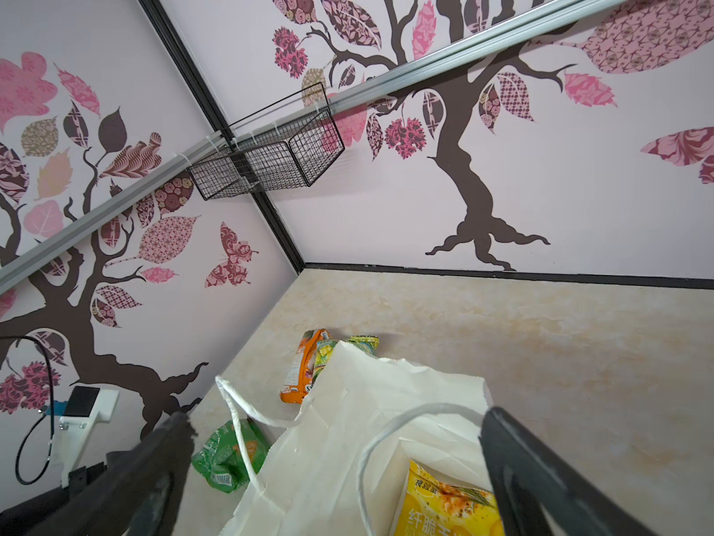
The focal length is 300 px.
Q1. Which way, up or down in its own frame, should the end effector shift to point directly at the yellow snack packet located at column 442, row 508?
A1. down

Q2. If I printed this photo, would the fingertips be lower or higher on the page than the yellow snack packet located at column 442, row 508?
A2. higher

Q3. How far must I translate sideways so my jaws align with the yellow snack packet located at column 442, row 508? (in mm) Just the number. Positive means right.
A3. 132

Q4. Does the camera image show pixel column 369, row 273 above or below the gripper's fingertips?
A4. above

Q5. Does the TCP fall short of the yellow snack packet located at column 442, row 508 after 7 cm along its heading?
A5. yes

